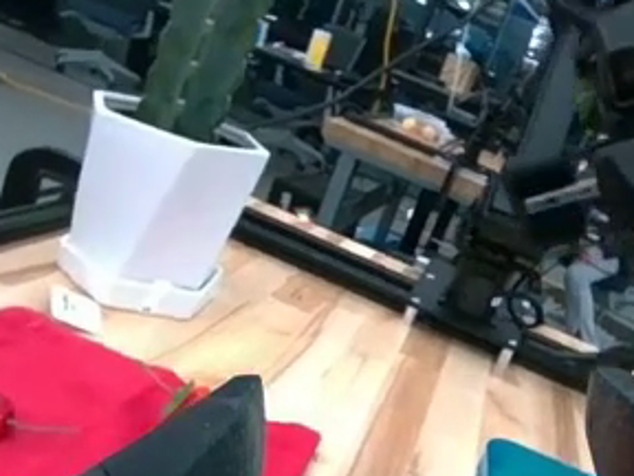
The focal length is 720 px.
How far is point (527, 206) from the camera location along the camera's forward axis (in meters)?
0.426

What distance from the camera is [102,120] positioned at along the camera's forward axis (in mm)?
523

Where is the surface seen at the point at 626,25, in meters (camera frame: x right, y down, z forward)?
(0.173, -0.118, 0.393)

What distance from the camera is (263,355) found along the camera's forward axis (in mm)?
564

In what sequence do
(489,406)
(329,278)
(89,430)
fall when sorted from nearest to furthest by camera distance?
(89,430) < (489,406) < (329,278)

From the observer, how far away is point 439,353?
2.292 ft

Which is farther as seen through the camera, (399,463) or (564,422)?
(564,422)

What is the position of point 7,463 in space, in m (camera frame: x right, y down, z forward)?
(-0.150, 0.110, 0.349)

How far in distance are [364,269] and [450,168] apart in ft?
3.942

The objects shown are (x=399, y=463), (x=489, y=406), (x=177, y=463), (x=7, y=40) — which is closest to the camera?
(x=177, y=463)

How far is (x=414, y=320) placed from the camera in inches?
30.03

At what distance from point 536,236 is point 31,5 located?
17.707 ft

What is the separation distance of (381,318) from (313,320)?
10.1 centimetres

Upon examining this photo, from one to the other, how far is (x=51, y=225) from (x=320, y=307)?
257mm

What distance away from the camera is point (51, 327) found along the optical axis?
18.97 inches

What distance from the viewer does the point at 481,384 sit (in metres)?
0.664

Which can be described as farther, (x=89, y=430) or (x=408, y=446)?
(x=408, y=446)

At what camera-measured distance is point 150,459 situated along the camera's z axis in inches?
2.99

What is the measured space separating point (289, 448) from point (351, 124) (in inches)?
68.95

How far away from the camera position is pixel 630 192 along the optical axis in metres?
0.376

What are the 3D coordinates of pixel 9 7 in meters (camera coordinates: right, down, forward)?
(-2.128, -1.594, 5.168)

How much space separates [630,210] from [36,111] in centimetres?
418.6

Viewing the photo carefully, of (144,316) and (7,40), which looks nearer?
(144,316)
